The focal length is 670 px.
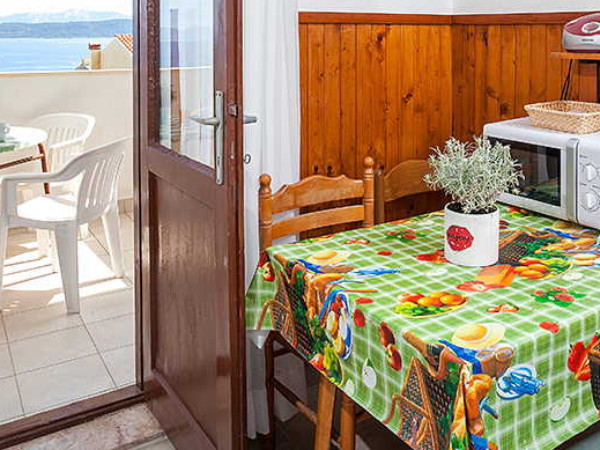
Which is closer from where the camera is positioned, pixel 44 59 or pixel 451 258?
pixel 451 258

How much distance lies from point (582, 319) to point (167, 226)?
1.31 m

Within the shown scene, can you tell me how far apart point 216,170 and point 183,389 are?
2.66 ft

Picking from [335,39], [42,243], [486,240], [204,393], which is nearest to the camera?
[486,240]

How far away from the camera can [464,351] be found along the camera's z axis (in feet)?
3.85

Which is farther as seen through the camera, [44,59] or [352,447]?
[44,59]

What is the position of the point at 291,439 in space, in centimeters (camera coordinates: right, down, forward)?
(-2, 72, 228)

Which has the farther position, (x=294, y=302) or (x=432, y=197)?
(x=432, y=197)

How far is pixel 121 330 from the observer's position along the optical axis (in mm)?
3163

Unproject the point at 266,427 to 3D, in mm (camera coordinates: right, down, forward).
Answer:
(-106, 653, 2201)

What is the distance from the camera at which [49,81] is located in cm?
477

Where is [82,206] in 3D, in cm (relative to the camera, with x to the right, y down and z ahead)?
(-106, -9, 336)

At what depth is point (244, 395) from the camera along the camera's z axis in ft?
5.95

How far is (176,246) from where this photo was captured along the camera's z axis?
6.78 ft

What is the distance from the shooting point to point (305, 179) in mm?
2098

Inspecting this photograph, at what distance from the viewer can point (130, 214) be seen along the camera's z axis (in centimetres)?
523

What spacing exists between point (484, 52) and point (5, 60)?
4511 millimetres

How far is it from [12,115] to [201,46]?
131 inches

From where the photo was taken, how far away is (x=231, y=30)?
5.18ft

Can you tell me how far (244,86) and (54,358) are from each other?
1536mm

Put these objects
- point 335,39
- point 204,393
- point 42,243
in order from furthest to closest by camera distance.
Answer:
point 42,243 > point 335,39 > point 204,393

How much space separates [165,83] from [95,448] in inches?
46.6

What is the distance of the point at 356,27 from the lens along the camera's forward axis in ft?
8.04
